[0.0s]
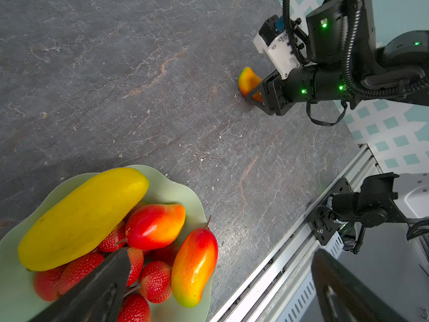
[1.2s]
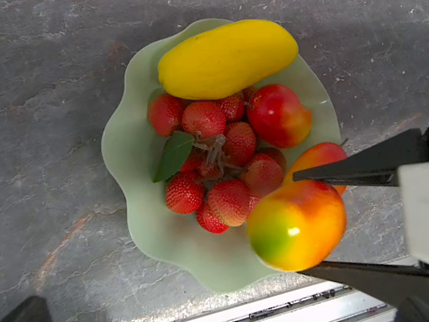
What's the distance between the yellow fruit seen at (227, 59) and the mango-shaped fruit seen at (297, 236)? about 14.7 centimeters
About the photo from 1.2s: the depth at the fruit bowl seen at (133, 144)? about 30.0 centimeters
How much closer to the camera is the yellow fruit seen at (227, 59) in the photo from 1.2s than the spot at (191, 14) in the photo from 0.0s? 15.5 centimeters
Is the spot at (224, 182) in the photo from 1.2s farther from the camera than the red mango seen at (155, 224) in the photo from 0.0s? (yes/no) yes
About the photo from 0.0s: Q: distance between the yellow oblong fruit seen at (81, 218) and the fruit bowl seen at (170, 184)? about 10.3 centimeters
